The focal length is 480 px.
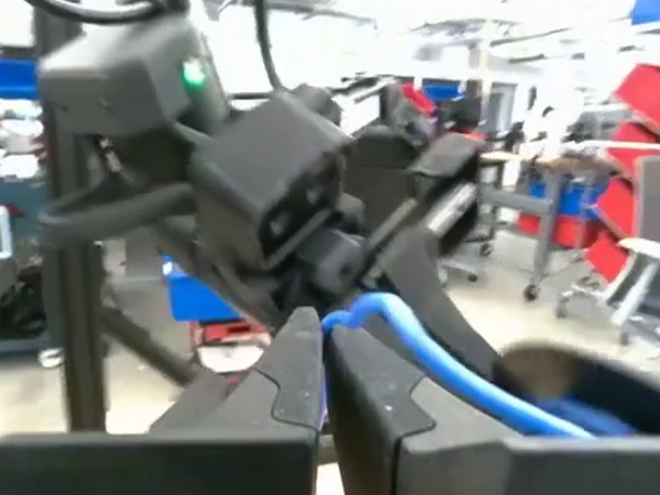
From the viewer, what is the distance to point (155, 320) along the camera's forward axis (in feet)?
8.56

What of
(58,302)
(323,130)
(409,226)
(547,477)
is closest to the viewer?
(547,477)

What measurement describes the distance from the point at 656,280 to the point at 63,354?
7.273 ft

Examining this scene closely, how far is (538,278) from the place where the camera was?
136.11 inches

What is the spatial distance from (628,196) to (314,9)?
11.588 ft

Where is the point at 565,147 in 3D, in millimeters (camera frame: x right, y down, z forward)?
(1511, -646, 3292)

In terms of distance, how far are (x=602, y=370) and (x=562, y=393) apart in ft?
0.06

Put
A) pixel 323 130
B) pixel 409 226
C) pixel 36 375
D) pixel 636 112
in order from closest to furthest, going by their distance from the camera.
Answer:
pixel 323 130 → pixel 409 226 → pixel 36 375 → pixel 636 112

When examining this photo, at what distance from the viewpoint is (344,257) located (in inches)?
6.96

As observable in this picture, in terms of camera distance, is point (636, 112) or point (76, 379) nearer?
point (76, 379)

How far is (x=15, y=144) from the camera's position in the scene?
1.89m

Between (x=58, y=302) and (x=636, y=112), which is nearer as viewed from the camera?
(x=58, y=302)

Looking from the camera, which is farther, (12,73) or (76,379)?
(12,73)

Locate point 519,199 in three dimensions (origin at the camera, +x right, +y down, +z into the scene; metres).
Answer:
(1.316, -0.334, 3.542)

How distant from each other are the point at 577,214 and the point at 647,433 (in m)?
3.52

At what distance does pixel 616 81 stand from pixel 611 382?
3.43 metres

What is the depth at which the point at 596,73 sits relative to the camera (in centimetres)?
321.9

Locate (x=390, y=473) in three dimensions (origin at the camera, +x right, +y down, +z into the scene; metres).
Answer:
(0.008, 0.030, 0.064)

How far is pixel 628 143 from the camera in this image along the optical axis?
2.78 m

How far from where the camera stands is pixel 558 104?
321.0cm

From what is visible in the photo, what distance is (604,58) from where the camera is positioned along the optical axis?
3.36 meters

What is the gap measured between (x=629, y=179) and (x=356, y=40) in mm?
3243

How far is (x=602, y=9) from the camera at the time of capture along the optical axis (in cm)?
473.1
